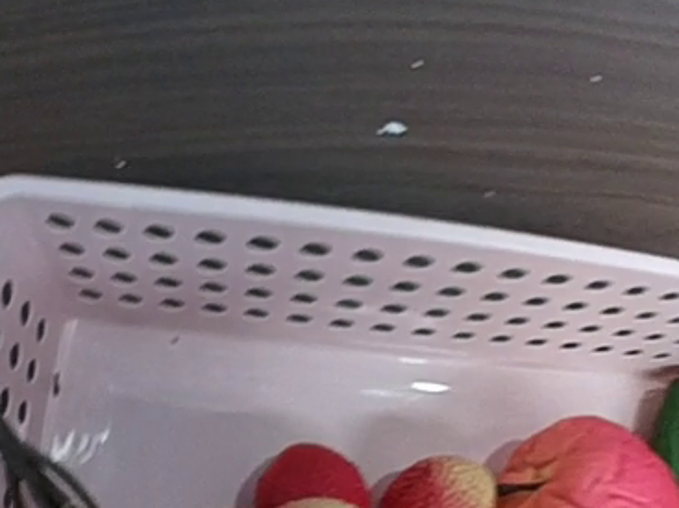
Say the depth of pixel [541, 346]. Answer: Roughly 228 mm.
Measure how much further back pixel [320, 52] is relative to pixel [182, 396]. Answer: About 93 mm further away.
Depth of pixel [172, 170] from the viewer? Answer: That's 263 mm.
